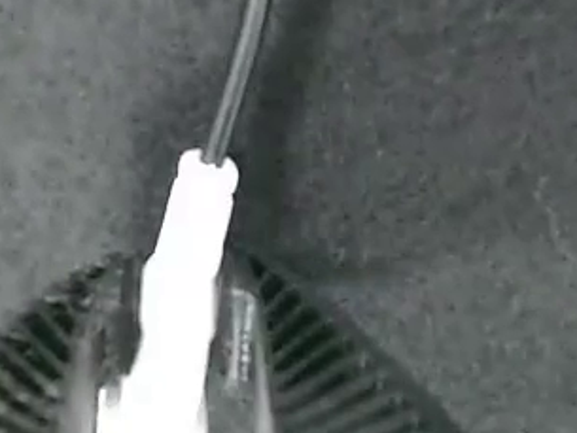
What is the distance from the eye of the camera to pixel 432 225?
4.84 inches

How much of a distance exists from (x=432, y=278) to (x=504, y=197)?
0.015 m

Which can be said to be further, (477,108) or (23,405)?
(477,108)

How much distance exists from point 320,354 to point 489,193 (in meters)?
0.034

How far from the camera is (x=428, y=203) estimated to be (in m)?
0.122

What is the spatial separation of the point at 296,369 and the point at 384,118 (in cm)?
3.6

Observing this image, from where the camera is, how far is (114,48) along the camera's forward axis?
0.379ft

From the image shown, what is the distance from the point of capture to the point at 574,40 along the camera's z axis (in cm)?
11.2

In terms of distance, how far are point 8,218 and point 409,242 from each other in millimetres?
59

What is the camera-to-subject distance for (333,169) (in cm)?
12.1

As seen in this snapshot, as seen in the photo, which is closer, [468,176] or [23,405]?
[23,405]

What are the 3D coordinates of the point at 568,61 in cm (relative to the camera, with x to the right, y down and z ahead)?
(3.6, -2.0, 11.4)

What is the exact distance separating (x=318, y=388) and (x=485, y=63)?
0.047 m

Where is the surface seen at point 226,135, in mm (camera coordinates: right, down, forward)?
(-8, -11, 113)

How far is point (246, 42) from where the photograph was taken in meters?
0.109

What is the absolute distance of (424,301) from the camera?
127 millimetres

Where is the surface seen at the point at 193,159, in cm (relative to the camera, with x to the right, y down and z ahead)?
(-1.3, -0.8, 11.3)

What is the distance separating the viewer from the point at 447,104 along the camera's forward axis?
11.6 cm

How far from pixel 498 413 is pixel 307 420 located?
0.047m

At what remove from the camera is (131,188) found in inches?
4.84
